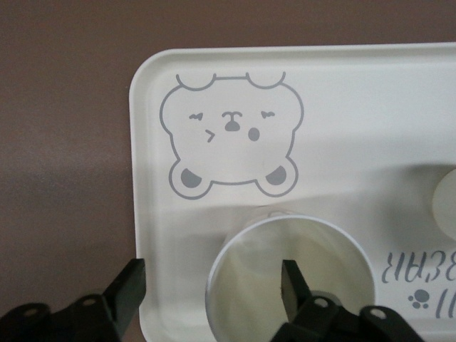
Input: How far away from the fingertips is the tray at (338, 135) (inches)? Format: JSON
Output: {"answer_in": 5.2}
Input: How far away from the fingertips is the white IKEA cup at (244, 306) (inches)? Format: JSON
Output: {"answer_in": 1.0}
